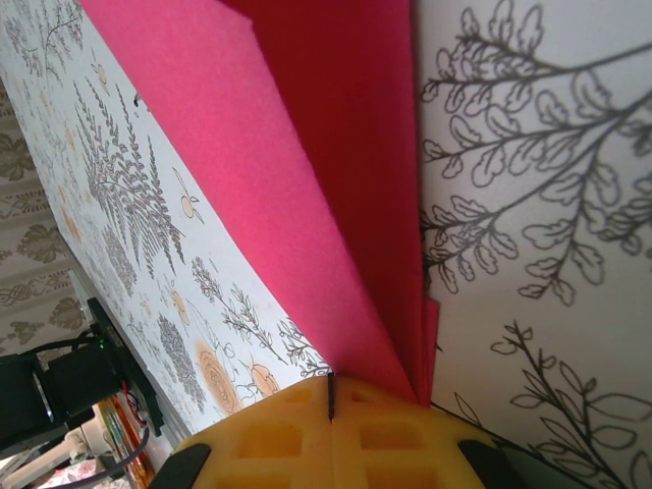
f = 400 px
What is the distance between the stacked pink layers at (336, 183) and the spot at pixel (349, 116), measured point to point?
1.1 cm
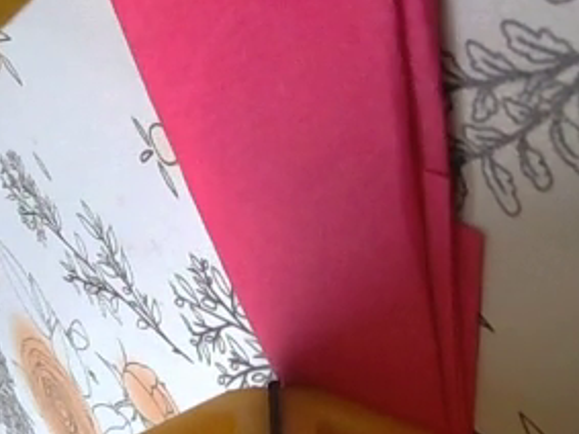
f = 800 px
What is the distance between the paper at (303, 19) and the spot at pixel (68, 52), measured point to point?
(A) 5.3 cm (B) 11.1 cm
(A)
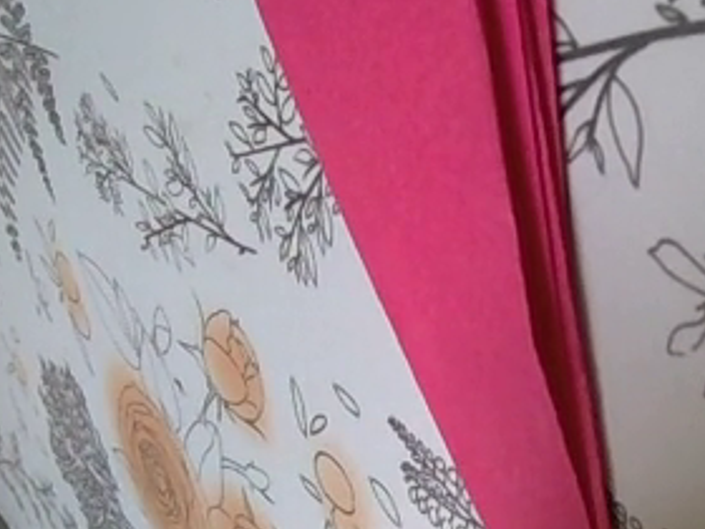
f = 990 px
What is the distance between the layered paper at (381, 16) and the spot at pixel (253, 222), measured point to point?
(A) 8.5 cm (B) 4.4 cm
(B)
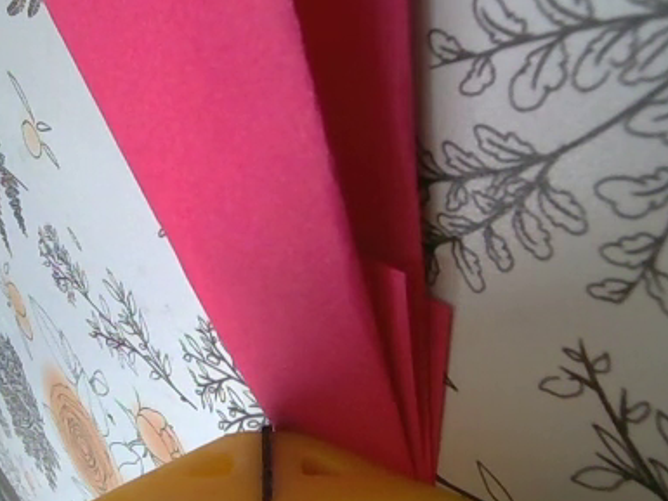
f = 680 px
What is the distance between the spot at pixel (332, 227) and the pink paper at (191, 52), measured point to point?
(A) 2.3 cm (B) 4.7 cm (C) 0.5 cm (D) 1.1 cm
(A)
